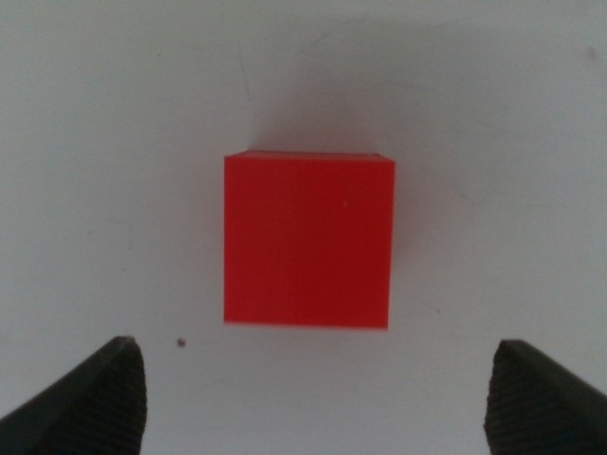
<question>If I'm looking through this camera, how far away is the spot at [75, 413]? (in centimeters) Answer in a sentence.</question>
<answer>The camera sees the spot at [75, 413] at a depth of 8.6 cm.</answer>
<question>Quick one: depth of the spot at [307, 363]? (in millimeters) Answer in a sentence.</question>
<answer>The distance between the lens and the spot at [307, 363] is 230 mm.</answer>
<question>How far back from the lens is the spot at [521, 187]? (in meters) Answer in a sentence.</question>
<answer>From the lens, the spot at [521, 187] is about 0.221 m away.</answer>
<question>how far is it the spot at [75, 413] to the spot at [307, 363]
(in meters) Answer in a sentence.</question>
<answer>Measured point to point, the spot at [75, 413] and the spot at [307, 363] are 0.151 m apart.</answer>
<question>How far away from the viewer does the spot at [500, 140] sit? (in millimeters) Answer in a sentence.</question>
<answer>Measured from the camera, the spot at [500, 140] is 218 mm away.</answer>
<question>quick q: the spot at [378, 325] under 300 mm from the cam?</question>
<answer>yes</answer>
